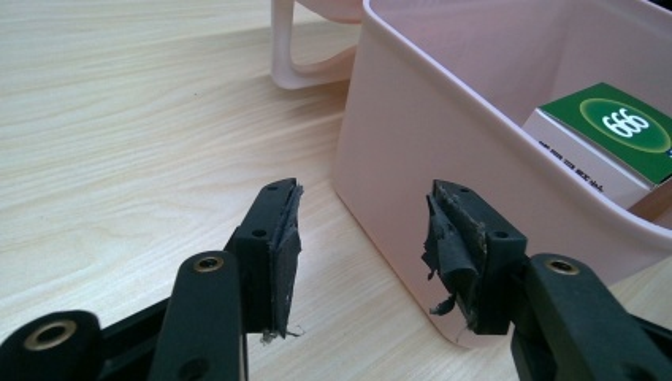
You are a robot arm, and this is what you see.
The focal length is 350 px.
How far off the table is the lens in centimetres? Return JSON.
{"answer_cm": 18.9}

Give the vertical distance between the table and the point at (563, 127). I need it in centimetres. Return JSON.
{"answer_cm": 7.7}

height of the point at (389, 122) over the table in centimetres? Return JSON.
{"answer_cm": 8.8}

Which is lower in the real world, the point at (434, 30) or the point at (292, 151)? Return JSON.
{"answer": "point at (292, 151)"}

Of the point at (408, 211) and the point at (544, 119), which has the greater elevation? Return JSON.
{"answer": "point at (544, 119)"}

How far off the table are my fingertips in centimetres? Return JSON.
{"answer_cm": 10.0}

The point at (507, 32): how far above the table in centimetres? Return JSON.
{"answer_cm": 9.2}

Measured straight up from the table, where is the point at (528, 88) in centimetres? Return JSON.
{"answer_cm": 4.6}

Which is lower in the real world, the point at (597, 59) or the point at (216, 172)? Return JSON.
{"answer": "point at (216, 172)"}

